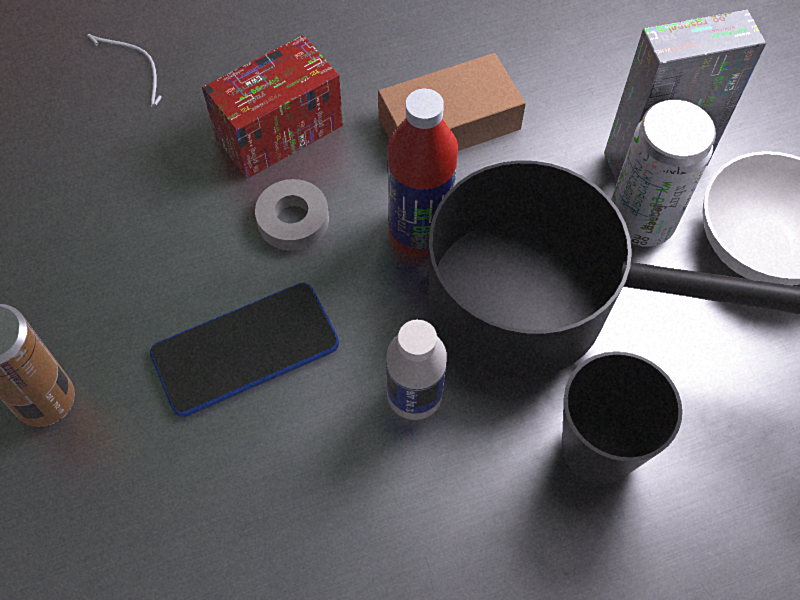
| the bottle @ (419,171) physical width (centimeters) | 5.7 |
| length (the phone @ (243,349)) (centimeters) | 15.7 |
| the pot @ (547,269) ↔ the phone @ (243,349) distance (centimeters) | 29.0 |
